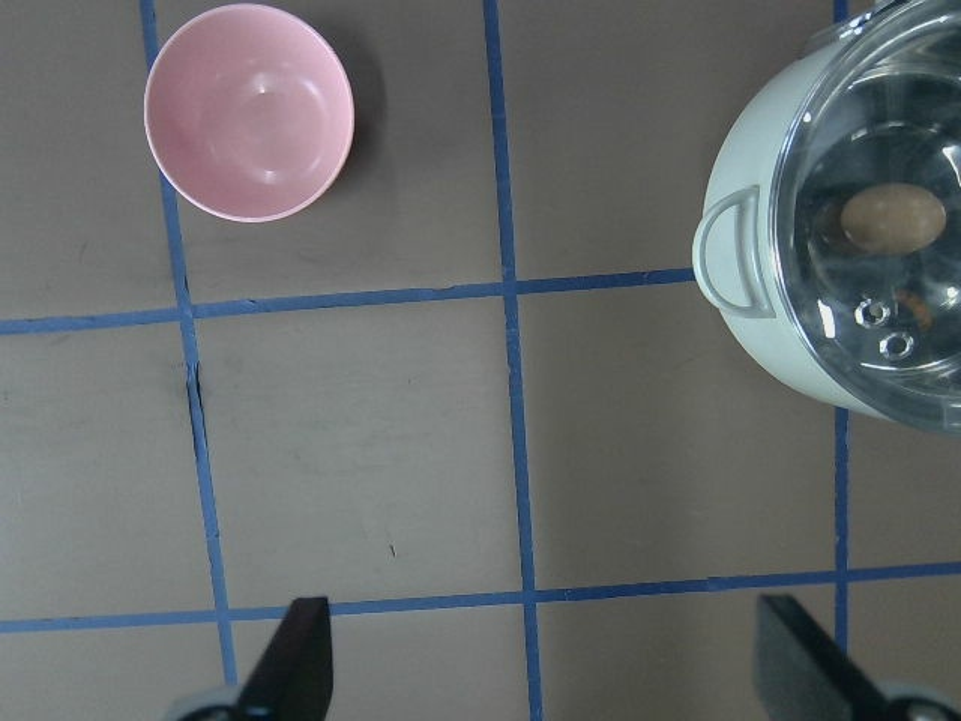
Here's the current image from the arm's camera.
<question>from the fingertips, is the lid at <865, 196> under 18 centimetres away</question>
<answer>No</answer>
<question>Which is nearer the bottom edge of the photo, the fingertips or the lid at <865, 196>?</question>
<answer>The fingertips</answer>
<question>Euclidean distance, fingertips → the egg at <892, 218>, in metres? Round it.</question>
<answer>0.38 metres</answer>
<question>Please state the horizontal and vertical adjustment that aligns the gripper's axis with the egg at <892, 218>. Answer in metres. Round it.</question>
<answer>0.24 metres right, 0.12 metres up</answer>
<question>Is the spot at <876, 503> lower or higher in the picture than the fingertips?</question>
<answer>Higher</answer>
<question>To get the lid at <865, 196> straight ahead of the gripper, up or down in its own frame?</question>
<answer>Up</answer>
